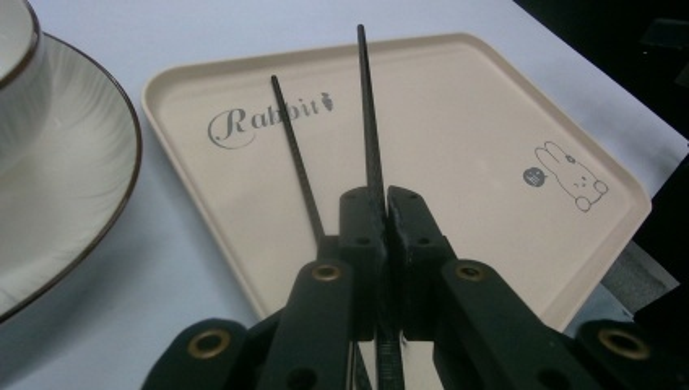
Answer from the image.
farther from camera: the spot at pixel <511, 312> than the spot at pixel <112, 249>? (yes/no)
no
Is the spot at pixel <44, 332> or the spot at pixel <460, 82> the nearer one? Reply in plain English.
Of the spot at pixel <44, 332> and the spot at pixel <460, 82>, the one in front from the camera's view is the spot at pixel <44, 332>.
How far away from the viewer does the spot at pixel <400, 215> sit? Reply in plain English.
From where the picture was taken, the spot at pixel <400, 215> is about 93mm away.
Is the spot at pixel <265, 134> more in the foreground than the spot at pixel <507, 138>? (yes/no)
yes
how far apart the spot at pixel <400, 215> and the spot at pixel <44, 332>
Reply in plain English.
The real-world distance between the spot at pixel <400, 215> and the spot at pixel <44, 332> is approximately 150mm.
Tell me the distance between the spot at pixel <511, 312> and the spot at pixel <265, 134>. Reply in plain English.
The distance of the spot at pixel <511, 312> from the spot at pixel <265, 134> is about 201mm.
